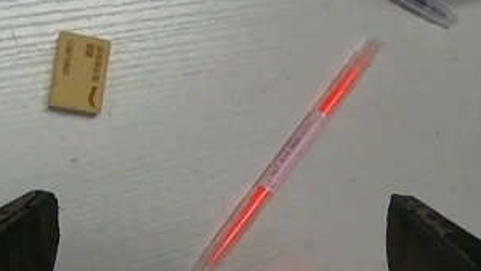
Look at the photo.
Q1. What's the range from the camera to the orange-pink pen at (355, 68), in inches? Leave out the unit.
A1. 12.9

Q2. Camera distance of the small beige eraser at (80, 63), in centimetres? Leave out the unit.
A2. 27.0

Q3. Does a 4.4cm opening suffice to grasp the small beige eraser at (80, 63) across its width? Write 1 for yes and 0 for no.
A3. 1

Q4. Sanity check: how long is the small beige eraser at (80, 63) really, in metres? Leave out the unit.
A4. 0.032

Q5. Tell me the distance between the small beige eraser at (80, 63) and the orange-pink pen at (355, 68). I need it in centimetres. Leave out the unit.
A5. 14.1

